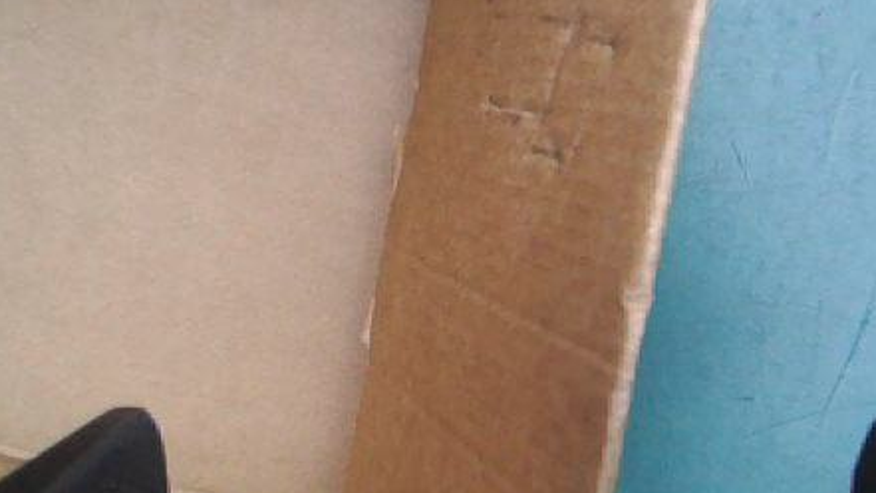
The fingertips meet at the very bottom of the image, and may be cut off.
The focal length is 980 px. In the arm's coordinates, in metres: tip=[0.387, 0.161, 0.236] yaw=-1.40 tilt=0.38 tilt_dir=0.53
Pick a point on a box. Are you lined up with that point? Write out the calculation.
Box: at (167, 20)
Spot straight below the gripper: (544, 403)
Gap right in the image ≈ -0.115 m
Gap up in the image ≈ 0.085 m
Image right, in the arm's axes = (cos(yaw), sin(yaw)) = (cos(-1.40), sin(-1.40)) = (0.170, -0.985)
Image up, in the arm's axes = (-sin(yaw), cos(yaw)) = (0.985, 0.170)
Move = gap right × image right + gap up × image up = -0.115 × (0.170, -0.985) + 0.085 × (0.985, 0.170) = (0.064, 0.128) m
Goal = tip + move = (0.387, 0.161) + (0.064, 0.128) = (0.451, 0.289) m
Distance to move = √(0.064² + 0.128²) = 0.143 m
Lined up (within 0.02 m)? 0.143 ≥ 0.02, so no
